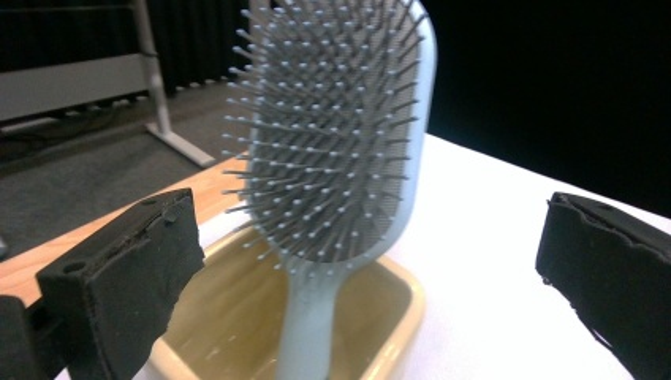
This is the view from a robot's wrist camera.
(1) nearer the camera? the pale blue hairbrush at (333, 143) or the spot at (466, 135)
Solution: The pale blue hairbrush at (333, 143).
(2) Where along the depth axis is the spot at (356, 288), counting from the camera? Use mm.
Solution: Approx. 153 mm.
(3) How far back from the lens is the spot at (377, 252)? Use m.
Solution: Approx. 0.127 m.
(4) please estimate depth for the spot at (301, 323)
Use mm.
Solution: Approx. 135 mm.
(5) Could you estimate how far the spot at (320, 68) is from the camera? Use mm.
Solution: Approx. 121 mm.
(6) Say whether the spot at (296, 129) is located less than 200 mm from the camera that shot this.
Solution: Yep.
